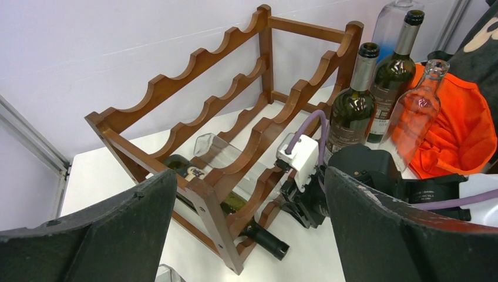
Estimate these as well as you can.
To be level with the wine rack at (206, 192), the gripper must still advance 4 centimeters.
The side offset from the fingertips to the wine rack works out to 4 centimeters left.
